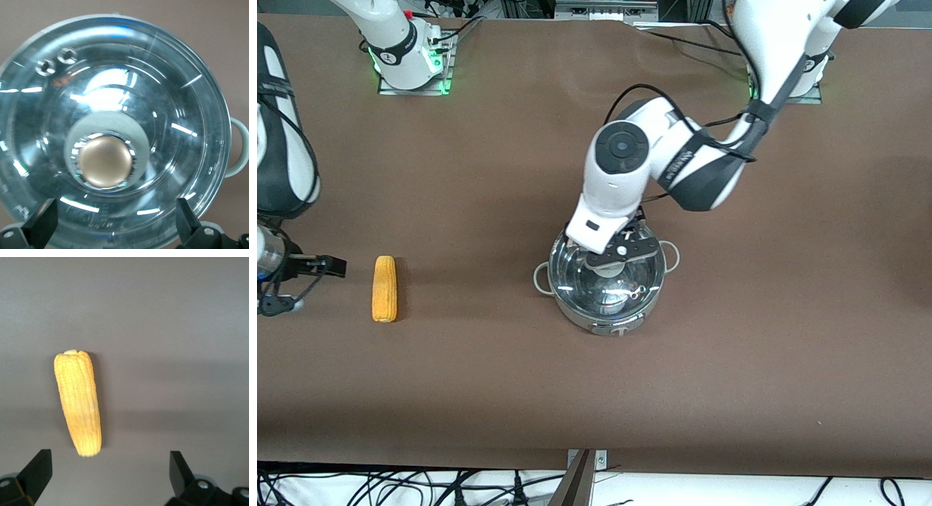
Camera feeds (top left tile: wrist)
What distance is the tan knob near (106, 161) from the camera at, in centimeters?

14.2 cm

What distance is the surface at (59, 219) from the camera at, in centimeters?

22.7 cm

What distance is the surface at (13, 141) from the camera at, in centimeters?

20.7 cm

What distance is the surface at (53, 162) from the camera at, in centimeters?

23.0 cm

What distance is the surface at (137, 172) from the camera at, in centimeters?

15.3 cm

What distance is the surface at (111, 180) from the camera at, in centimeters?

14.3 cm

